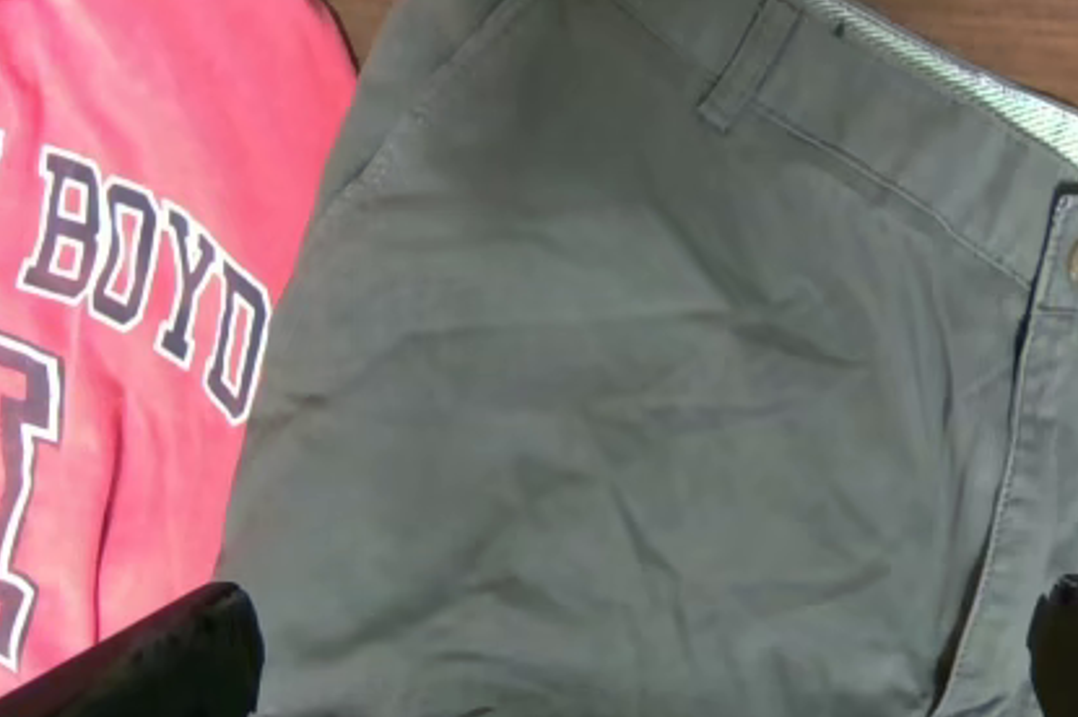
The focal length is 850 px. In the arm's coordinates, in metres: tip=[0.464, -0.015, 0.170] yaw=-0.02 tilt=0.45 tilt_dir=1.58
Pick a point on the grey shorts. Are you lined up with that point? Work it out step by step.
Grey shorts: pixel (788, 349)
Going straight down, the gripper lands at: (652, 429)
Offset right in the image ≈ 0.043 m
Offset up in the image ≈ 0.026 m
Image right, in the arm's axes = (cos(yaw), sin(yaw)) = (cos(-0.02), sin(-0.02)) = (1.000, -0.020)
Image up, in the arm's axes = (-sin(yaw), cos(yaw)) = (0.020, 1.000)
Move = offset right · image right + offset up · image up = 0.043 · (1.000, -0.020) + 0.026 · (0.020, 1.000) = (0.044, 0.025) m
New position = tip + move = (0.464, -0.015) + (0.044, 0.025) = (0.508, 0.010) m
Length of the move = √(0.044² + 0.025²) = 0.051 m
Lined up (within 0.02 m)? 0.051 ≥ 0.02, so no
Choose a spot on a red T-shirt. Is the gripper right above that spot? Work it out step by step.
Red T-shirt: pixel (84, 74)
Going straight down, the gripper lands at: (652, 429)
Offset right in the image ≈ -0.172 m
Offset up in the image ≈ 0.108 m
Image right, in the arm's axes = (cos(yaw), sin(yaw)) = (cos(-0.02), sin(-0.02)) = (1.000, -0.020)
Image up, in the arm's axes = (-sin(yaw), cos(yaw)) = (0.020, 1.000)
Move = offset right · image right + offset up · image up = -0.172 · (1.000, -0.020) + 0.108 · (0.020, 1.000) = (-0.170, 0.111) m
New position = tip + move = (0.464, -0.015) + (-0.170, 0.111) = (0.294, 0.096) m
Length of the move = √((-0.170)² + 0.111²) = 0.203 m
Lined up (within 0.02 m)? 0.203 ≥ 0.02, so no
